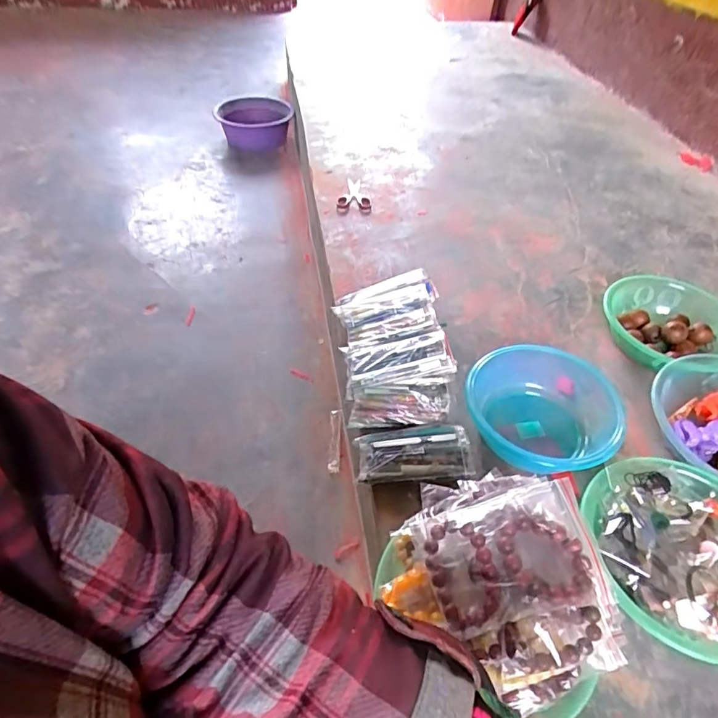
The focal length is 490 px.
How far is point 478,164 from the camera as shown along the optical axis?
1322 millimetres

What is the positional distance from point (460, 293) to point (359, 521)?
19.25 inches

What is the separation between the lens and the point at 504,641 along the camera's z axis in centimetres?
44.2

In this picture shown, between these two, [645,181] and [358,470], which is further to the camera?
[645,181]

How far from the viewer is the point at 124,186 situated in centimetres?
186.1

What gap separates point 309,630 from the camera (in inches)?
10.52

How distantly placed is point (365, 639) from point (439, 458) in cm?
44.9

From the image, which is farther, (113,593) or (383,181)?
(383,181)

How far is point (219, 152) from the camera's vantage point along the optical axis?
2.00 meters

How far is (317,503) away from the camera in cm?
89.1

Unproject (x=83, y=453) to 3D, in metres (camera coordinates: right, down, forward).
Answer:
(-0.121, 0.041, 0.216)

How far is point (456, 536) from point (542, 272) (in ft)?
2.41

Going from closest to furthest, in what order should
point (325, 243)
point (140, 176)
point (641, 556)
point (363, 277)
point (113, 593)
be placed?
1. point (113, 593)
2. point (641, 556)
3. point (363, 277)
4. point (325, 243)
5. point (140, 176)

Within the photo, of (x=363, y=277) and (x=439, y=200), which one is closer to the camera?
(x=363, y=277)

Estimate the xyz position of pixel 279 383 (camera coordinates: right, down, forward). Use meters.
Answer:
(-0.174, 0.055, 1.081)

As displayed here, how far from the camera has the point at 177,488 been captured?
0.27m

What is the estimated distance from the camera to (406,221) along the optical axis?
3.869 feet

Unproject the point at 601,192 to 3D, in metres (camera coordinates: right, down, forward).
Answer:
(0.633, -0.435, 1.290)

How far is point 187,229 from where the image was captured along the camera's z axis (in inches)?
60.39

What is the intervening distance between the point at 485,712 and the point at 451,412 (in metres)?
0.51

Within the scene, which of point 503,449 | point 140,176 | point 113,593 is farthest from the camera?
point 140,176

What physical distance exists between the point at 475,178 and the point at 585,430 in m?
0.80

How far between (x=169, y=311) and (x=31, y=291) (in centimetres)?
41.8
